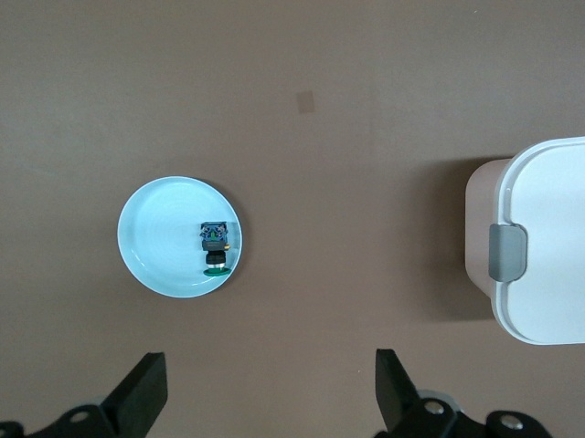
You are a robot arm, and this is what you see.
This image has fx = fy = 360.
Wrist camera view: which way, up or down, to aim the gripper at the white lidded box at (548,238)? Answer: Up
How far does the TCP still need to travel forward to reach the level of the small switch at (215,247), in cm? Answer: 35cm
how far is the light blue plate at (154,238) off the gripper centerline, left or right, in cm? Answer: Left 20cm
Along the approach direction, how far must the gripper still advance to reach the light blue plate at (154,238), in cm? Answer: 37cm
Tell me whether the jaws would still fall short of the white lidded box at (548,238) once pushed 11cm along their axis. Answer: Yes
Does the hand's line of travel pass the small switch at (215,247) at a distance of 4.5cm or less? Answer: No
hmm, the white lidded box at (548,238)... left of my hand or right? Answer: Right
